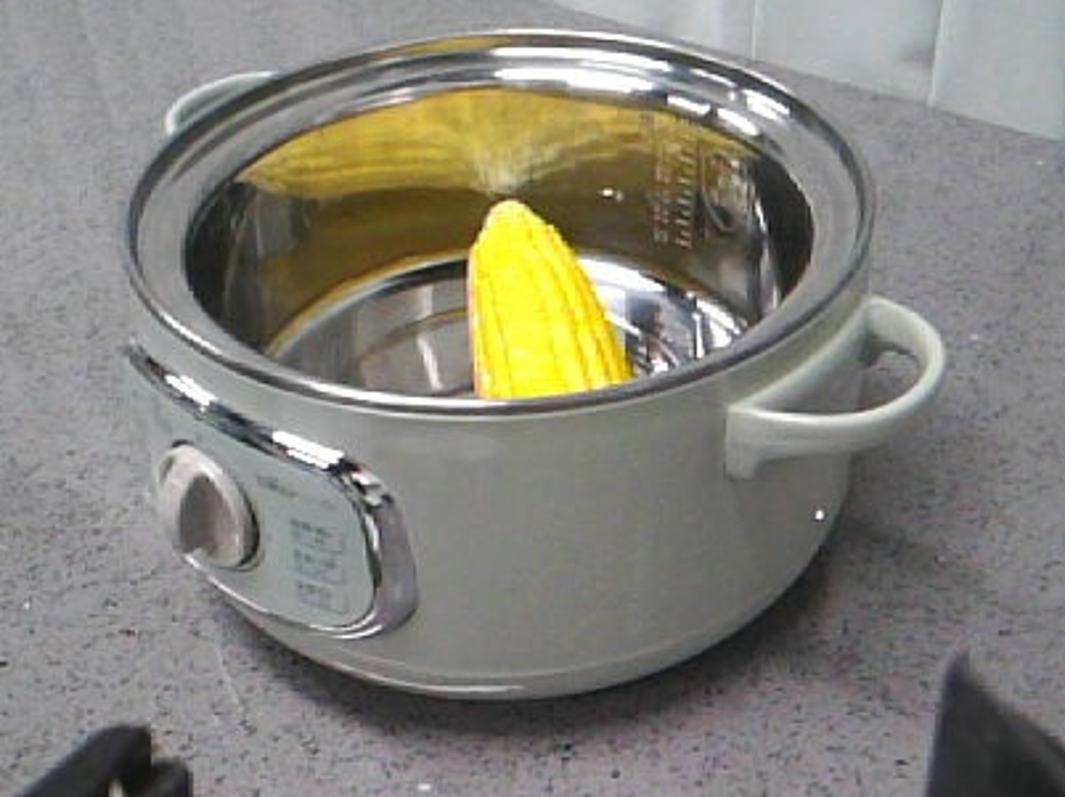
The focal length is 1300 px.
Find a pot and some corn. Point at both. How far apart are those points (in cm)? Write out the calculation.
Pot: at (430, 536), depth ≈ 35.5 cm
Corn: at (541, 334), depth ≈ 42.5 cm
Difference in the image plane ≈ 6.9 cm
Depth difference = 42.5 - 35.5 = 7.0 cm
Total distance = sqrt(difference in the image plane^2 + depth difference^2) = sqrt(6.9^2 + 7.0^2) = 9.8 cm
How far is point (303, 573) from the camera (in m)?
0.372
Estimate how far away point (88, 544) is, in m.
0.493
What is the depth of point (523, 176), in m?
0.520
